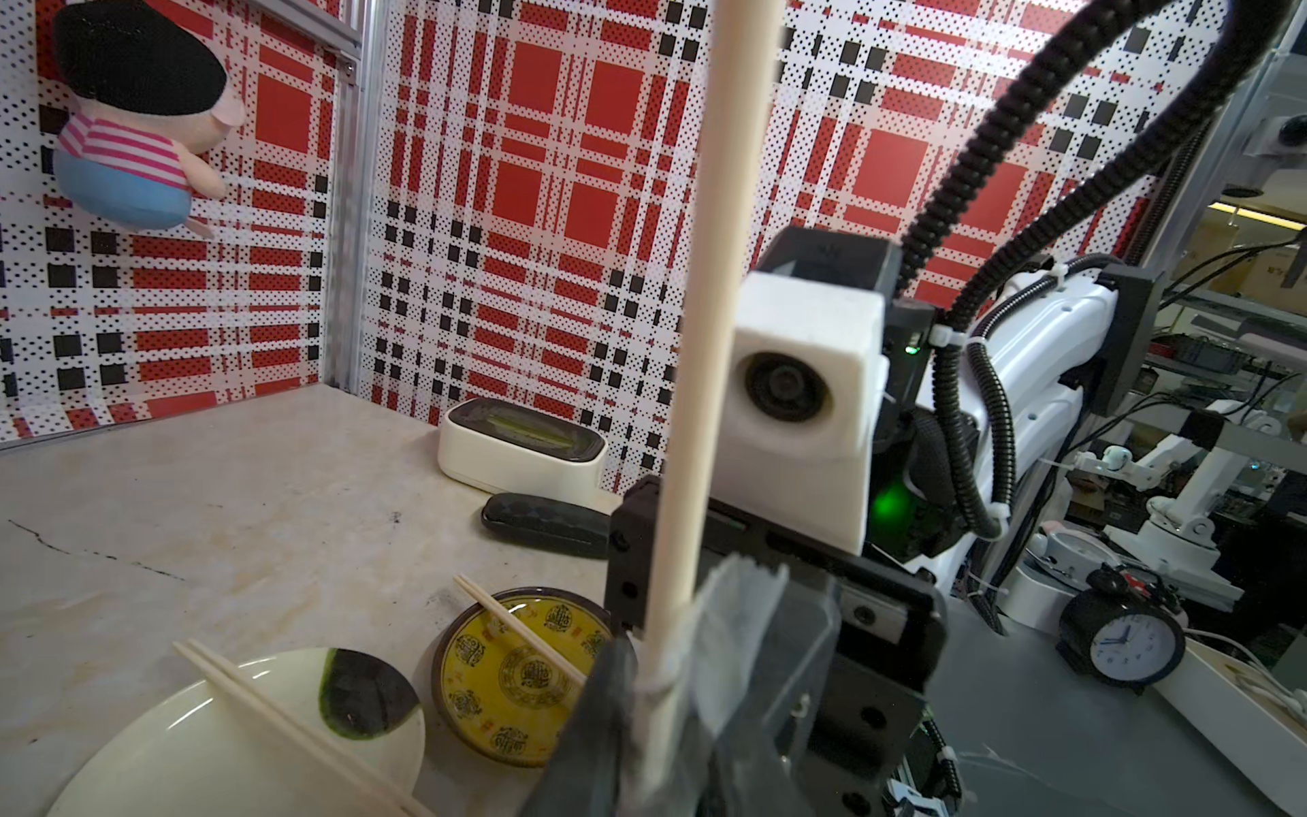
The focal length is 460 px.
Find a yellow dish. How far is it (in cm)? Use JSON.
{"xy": [495, 714], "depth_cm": 31.1}
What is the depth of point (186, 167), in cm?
41.7
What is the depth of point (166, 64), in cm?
39.1
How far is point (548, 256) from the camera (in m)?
0.66
